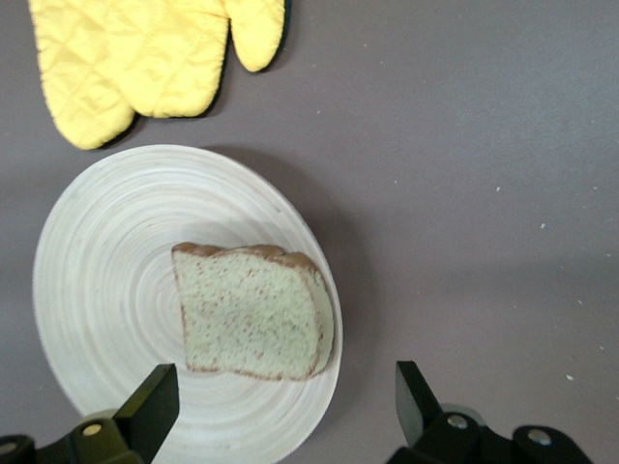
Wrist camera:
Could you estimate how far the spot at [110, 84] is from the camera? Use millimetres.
About 331 millimeters.
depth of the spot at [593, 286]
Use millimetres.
About 273 millimeters.
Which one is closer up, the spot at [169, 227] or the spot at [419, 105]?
The spot at [419, 105].
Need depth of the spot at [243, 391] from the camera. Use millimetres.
About 343 millimeters.
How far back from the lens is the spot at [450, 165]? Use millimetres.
About 286 millimeters.
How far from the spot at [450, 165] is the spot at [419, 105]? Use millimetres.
About 52 millimeters.
